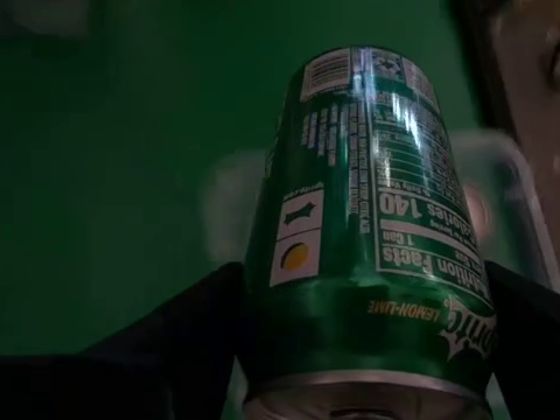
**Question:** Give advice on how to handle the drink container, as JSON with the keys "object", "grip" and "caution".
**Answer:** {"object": "soda can", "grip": "hold it around the sides with gentle, even pressure", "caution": "avoid squeezing hard enough to dent it, and don't shake it"}

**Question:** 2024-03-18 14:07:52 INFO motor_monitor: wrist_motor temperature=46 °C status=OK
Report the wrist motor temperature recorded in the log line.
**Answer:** The wrist motor temperature was 46 °C.

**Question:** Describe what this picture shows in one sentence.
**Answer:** A green lemon-lime Sprite can appears upside down between two dark gripper fingers, above a green surface with a blurry, pale, translucent object on it.

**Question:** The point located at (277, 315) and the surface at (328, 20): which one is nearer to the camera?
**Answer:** point located at (277, 315)

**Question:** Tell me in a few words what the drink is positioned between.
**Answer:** Two dark gripper fingers

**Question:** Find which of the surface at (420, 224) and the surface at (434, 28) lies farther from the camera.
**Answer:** surface at (434, 28)

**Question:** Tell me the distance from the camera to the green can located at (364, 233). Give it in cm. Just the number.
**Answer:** 7.9

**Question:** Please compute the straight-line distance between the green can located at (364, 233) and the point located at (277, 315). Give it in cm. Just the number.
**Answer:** 2.5

